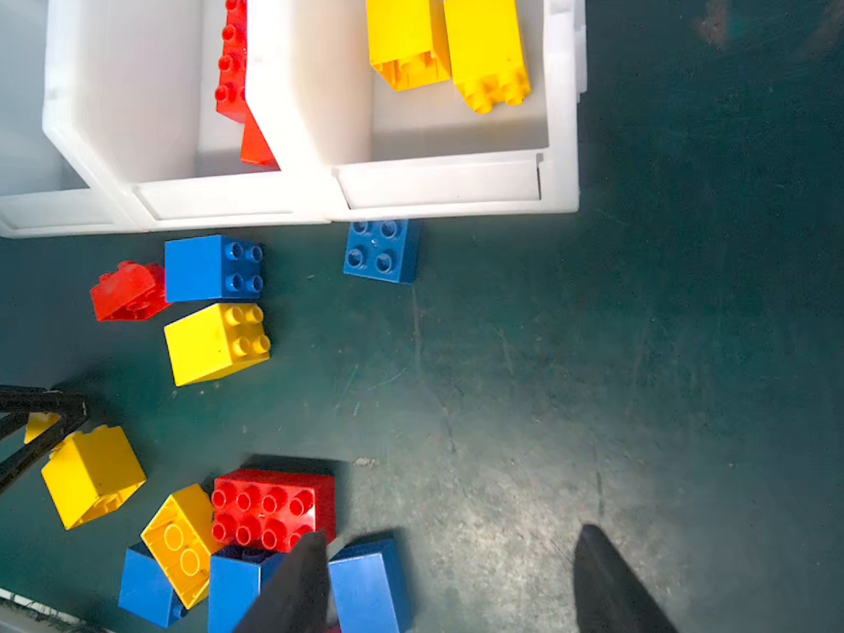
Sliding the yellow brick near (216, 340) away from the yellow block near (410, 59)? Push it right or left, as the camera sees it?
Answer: left
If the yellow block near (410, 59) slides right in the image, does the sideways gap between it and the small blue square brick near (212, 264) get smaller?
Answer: no
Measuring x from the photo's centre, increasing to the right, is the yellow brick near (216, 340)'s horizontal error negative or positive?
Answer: negative
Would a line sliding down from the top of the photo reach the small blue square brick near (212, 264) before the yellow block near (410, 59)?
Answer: no
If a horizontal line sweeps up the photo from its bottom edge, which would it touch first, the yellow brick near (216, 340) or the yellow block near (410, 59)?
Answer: the yellow brick
